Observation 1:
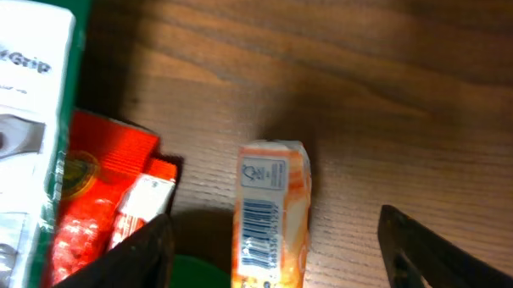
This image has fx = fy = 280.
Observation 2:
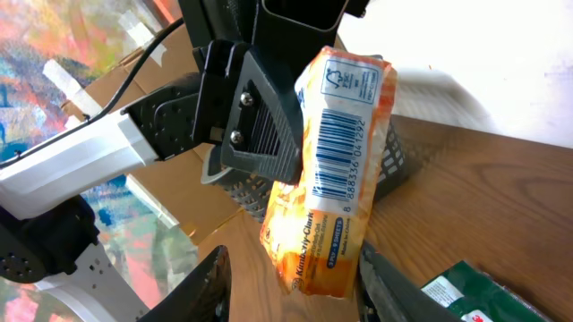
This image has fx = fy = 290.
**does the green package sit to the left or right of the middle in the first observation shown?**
Left

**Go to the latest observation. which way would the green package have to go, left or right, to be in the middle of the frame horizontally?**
Left

